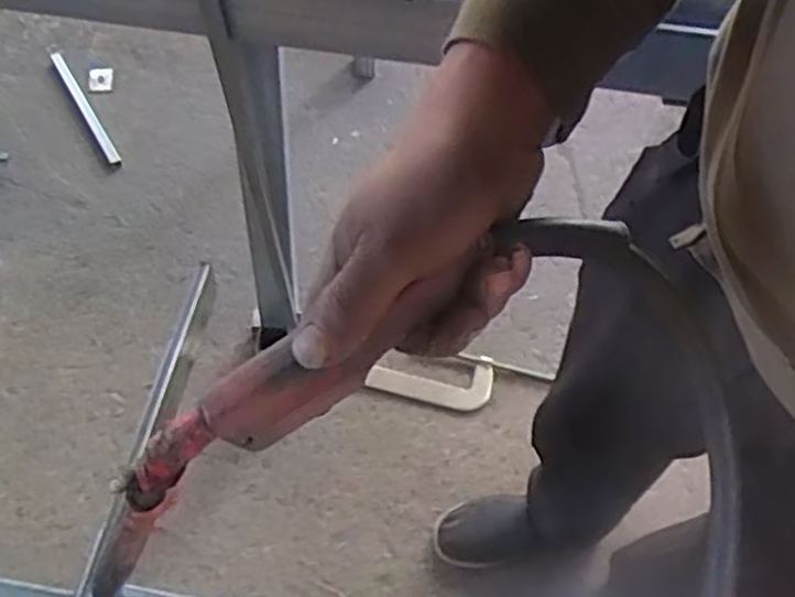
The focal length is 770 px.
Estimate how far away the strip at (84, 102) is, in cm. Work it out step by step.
Edges: (54, 52), (117, 166)
Physical size ≈ 29.0 cm
Size in pixels = √((117 − 54)² + (166 − 52)²) = 130 px
Depth = focal length × physical size ÷ size in pixels = 770 × 29.0 ÷ 130 = 171.8 cm
